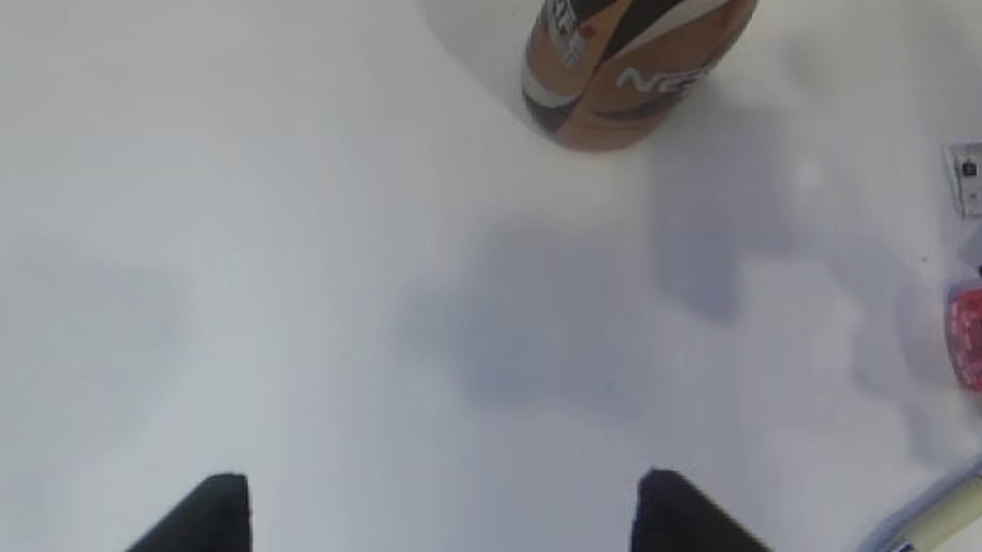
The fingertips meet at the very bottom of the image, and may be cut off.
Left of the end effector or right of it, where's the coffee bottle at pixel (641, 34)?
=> Right
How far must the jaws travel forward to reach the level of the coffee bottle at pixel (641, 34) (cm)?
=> 15.7 cm
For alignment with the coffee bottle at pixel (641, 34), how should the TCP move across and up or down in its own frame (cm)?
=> 5.7 cm right, 5.6 cm up
